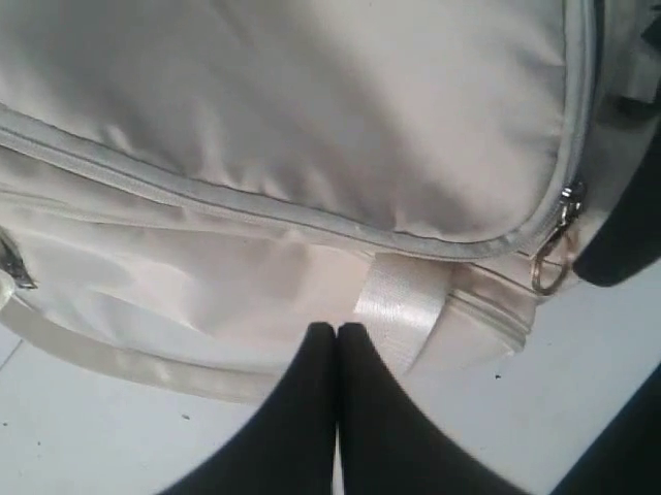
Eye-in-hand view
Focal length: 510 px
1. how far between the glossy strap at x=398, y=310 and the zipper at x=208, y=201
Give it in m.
0.108 meters
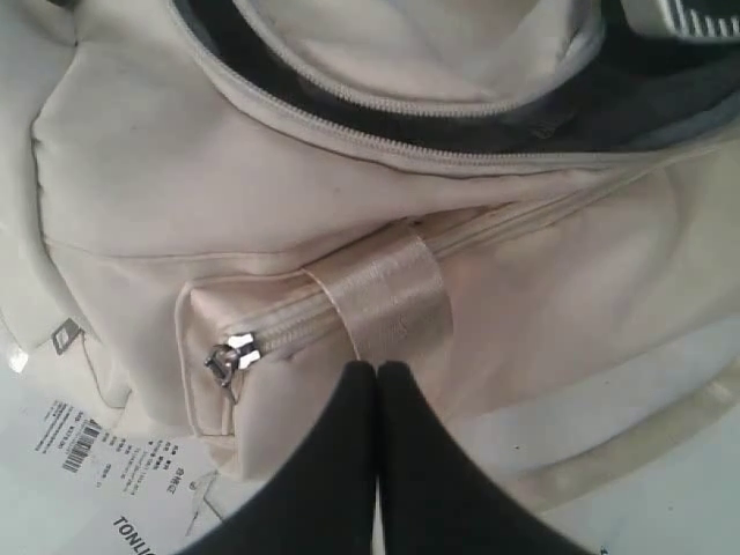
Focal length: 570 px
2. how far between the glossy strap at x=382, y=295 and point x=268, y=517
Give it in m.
0.100 meters
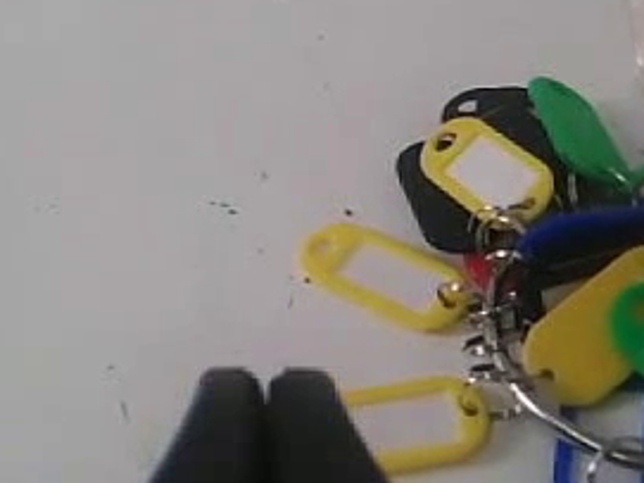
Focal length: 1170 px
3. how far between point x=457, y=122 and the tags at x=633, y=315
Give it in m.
0.076 meters
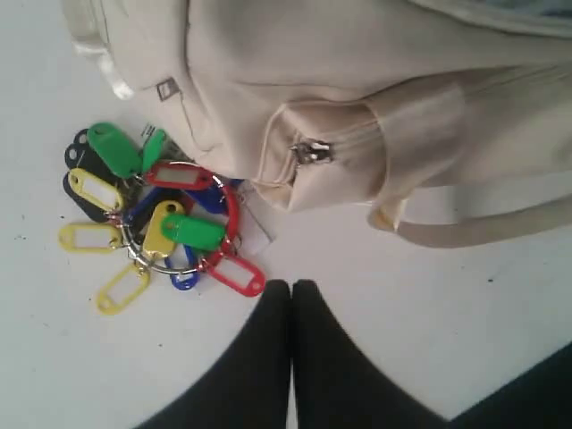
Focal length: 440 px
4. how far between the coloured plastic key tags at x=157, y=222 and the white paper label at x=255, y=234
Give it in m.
0.074 meters
